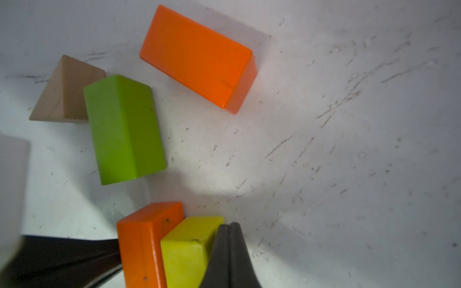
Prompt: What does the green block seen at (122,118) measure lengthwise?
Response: 5.9 cm.

